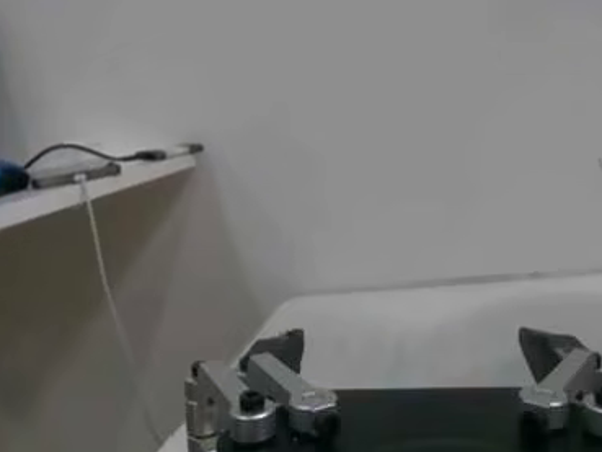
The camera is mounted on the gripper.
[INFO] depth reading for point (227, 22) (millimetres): 695
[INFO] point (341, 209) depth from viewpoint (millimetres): 710
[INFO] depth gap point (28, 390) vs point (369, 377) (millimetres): 456
